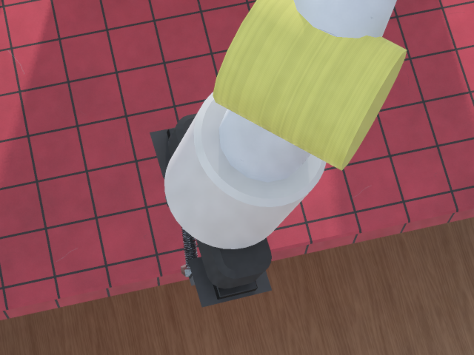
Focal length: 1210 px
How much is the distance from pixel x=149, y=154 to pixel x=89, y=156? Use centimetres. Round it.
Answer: Roughly 5 centimetres
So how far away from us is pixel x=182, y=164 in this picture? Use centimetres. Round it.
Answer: Roughly 59 centimetres
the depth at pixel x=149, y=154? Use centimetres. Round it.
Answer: Roughly 100 centimetres
